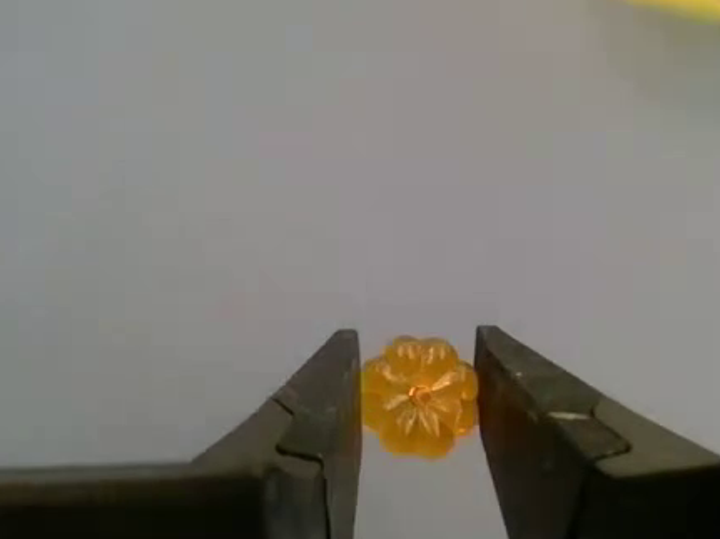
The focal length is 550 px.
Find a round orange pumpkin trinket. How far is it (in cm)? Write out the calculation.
Location: (416, 396)
Edges: (420, 339), (420, 456)
Size in the image = 456 - 339 = 117 px
Actual size: about 2.2 cm
Depth = focal length * actual size / size in the image = 550 * 2.2 / 117 = 10.3 cm
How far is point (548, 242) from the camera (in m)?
0.216
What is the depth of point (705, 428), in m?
0.200
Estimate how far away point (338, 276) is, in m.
0.179
